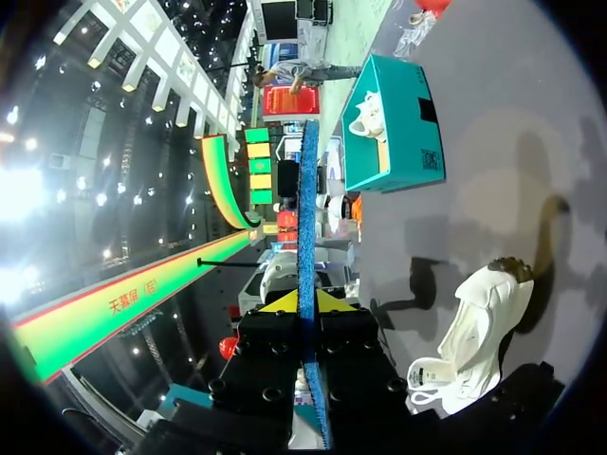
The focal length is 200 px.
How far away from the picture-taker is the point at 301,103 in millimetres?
7106

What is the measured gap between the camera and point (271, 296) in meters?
0.217

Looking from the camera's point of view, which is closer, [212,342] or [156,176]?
[156,176]

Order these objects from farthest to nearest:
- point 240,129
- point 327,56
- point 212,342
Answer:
point 240,129 > point 212,342 > point 327,56

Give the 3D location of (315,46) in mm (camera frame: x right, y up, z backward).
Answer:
(321, 5808, -4945)

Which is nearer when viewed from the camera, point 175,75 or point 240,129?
point 175,75

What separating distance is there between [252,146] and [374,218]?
8.167 metres

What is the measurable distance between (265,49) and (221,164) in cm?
542.0

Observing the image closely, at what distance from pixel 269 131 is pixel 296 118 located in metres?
1.322

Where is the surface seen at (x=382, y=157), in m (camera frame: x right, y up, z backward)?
(0.277, 0.220, -0.665)

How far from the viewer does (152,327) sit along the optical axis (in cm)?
409.2

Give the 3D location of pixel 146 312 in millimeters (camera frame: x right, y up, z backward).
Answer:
(-4591, -2698, -3952)

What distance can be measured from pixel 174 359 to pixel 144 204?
5454 millimetres

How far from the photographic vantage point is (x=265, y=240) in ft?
28.467

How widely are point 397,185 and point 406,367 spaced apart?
0.546 m

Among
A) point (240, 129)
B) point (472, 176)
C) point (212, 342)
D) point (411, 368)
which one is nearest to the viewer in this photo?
point (411, 368)

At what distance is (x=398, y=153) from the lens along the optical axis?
0.335 m

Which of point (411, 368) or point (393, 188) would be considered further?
point (393, 188)

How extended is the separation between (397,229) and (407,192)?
0.128 meters

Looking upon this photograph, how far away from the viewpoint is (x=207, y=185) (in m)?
7.507

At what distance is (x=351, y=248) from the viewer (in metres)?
3.356

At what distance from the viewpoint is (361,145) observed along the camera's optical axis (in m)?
0.694

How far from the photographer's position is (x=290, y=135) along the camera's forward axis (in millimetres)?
7744
